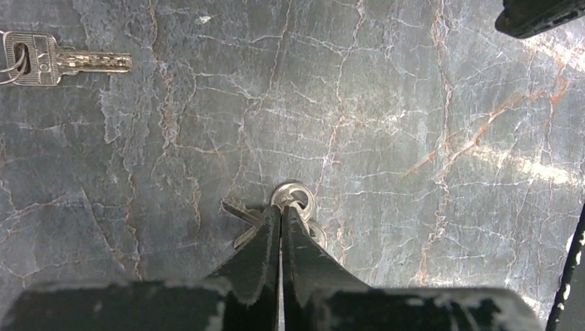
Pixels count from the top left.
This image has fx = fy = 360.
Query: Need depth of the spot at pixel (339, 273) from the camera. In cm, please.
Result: The z-distance from the camera to the spot at pixel (339, 273) is 8.2 centimeters.
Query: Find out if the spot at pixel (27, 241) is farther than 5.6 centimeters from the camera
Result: Yes.
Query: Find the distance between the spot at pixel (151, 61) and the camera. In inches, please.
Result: Looking through the camera, the spot at pixel (151, 61) is about 5.5 inches away.
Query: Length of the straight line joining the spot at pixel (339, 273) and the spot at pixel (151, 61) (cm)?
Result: The straight-line distance between the spot at pixel (339, 273) and the spot at pixel (151, 61) is 10.8 centimeters.
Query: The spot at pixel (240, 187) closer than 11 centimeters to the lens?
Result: No.
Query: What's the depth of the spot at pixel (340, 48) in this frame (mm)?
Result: The spot at pixel (340, 48) has a depth from the camera of 159 millimeters.
